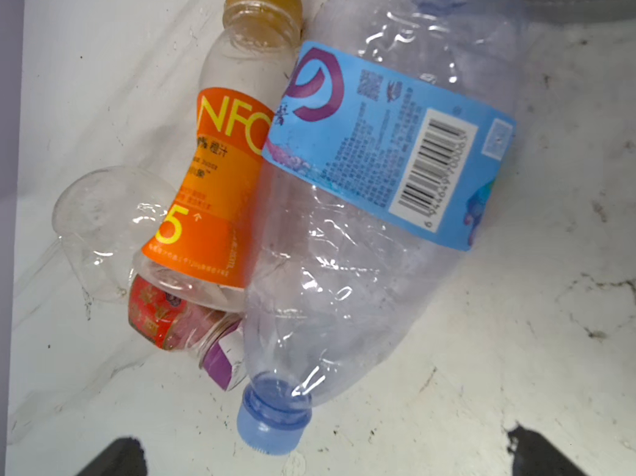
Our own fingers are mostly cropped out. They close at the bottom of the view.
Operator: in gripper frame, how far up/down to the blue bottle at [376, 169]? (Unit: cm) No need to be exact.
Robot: up by 3 cm
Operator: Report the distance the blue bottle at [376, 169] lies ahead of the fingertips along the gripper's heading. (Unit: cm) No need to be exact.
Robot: 8 cm
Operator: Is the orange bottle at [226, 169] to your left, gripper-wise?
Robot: yes
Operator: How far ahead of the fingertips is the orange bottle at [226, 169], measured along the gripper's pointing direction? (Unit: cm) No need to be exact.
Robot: 10 cm
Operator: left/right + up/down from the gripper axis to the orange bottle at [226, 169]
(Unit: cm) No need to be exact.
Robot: left by 4 cm, up by 3 cm
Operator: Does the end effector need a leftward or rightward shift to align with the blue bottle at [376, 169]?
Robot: right
